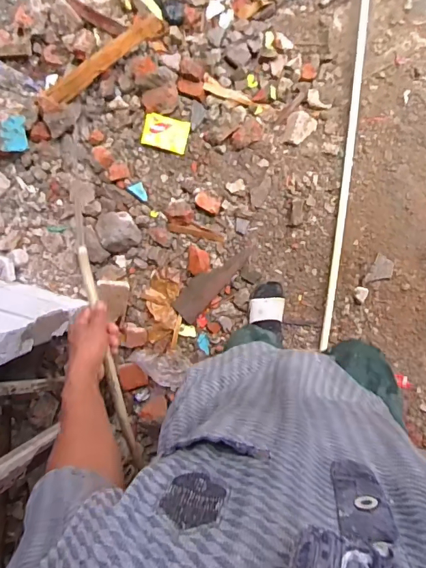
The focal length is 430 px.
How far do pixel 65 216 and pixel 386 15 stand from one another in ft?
3.90

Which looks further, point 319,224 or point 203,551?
point 319,224

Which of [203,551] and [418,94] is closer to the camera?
[203,551]

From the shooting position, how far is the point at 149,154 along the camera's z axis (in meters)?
1.36

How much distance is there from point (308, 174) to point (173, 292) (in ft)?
1.81

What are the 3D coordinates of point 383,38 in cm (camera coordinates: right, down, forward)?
(52.5, -75.6, 133.1)

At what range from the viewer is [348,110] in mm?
1294

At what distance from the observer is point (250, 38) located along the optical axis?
135.7cm

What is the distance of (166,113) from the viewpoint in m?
1.34

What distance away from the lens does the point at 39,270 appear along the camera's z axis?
4.438 feet

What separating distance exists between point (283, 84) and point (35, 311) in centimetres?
99.0

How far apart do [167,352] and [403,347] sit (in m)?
0.72

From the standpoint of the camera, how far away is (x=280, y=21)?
137.9 centimetres

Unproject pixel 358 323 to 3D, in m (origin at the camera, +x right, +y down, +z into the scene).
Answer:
(0.439, 0.119, 1.306)

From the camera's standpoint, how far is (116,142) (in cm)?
136.4

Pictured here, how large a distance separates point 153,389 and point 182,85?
0.95 meters

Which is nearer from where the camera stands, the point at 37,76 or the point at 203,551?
the point at 203,551

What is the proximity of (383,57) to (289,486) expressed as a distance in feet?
4.65

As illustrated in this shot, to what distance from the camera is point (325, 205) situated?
1.30 m

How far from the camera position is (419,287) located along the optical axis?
1.28 m

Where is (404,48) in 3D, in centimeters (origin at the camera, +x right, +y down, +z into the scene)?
(58.5, -72.0, 131.9)
